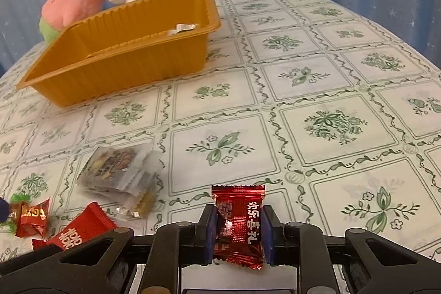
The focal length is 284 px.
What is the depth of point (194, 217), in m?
0.187
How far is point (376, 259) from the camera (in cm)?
6.7
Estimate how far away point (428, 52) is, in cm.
85.7
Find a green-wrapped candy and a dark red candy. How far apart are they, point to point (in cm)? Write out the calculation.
Green-wrapped candy: at (18, 199), depth ≈ 20.5 cm
Dark red candy: at (239, 238), depth ≈ 13.4 cm
Offset across the image ≈ 21.0 cm
Depth offset = 20.5 - 13.4 = 7.1 cm
Total distance = √(offset across the image² + depth offset²) = √(21.0² + 7.1²) = 22.2 cm
